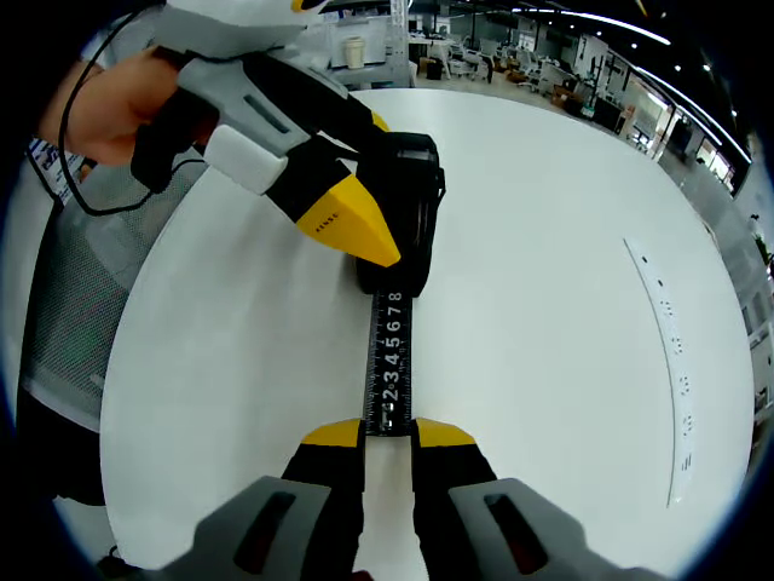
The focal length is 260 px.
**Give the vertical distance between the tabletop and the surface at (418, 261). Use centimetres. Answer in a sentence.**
Relative to the tabletop, the height of the surface at (418, 261) is 3.7 centimetres.

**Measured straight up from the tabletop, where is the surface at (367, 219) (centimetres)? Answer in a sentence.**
Relative to the tabletop, the height of the surface at (367, 219) is 7.7 centimetres.

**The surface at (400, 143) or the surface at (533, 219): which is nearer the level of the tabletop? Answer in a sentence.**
The one that's lower is the surface at (533, 219).

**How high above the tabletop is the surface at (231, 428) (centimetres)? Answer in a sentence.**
Measured up from the tabletop, the surface at (231, 428) is at 0.0 centimetres.

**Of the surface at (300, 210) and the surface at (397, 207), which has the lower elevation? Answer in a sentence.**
Of the surface at (300, 210) and the surface at (397, 207), the surface at (397, 207) is lower.

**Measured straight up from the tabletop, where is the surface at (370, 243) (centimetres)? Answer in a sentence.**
The surface at (370, 243) is 6.6 centimetres above the tabletop.

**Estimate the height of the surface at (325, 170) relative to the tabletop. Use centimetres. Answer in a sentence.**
Relative to the tabletop, the height of the surface at (325, 170) is 9.6 centimetres.

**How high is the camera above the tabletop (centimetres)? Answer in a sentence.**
The lens's height over the tabletop is 14.8 centimetres.

